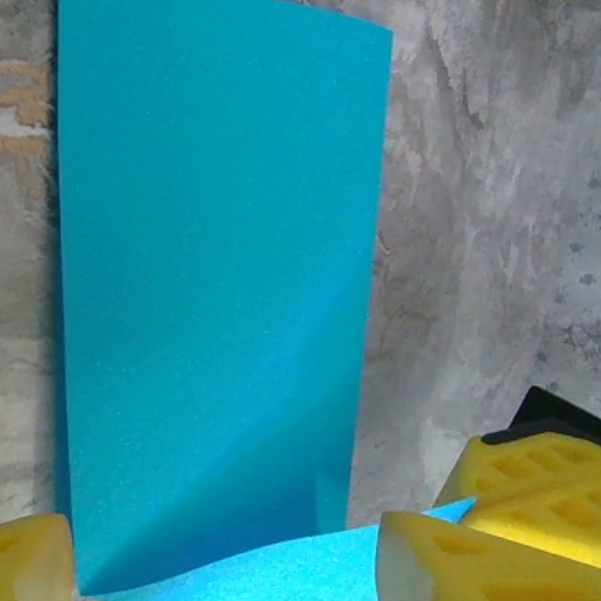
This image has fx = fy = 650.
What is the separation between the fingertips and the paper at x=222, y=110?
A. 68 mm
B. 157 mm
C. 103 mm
A
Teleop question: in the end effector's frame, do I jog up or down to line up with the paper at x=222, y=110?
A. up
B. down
A
